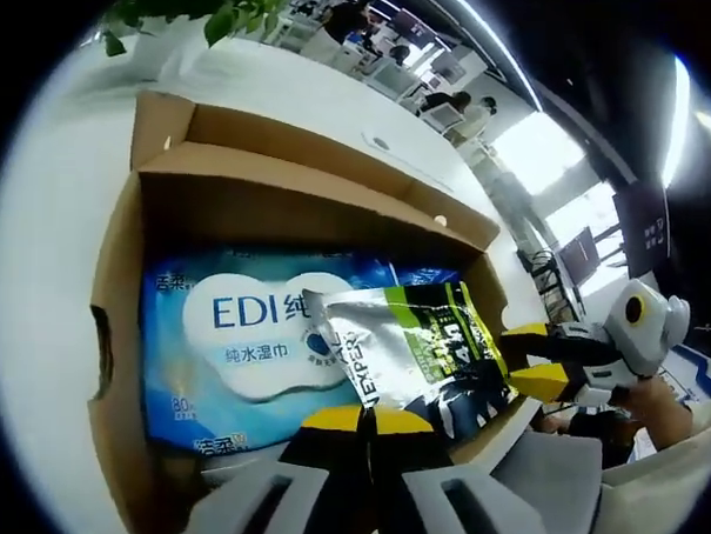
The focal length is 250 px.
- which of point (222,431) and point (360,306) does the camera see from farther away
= point (360,306)
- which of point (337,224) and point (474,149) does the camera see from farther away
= point (474,149)
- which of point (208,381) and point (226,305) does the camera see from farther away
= point (226,305)
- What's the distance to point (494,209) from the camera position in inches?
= 34.2
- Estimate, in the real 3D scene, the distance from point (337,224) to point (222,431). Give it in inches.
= 5.2
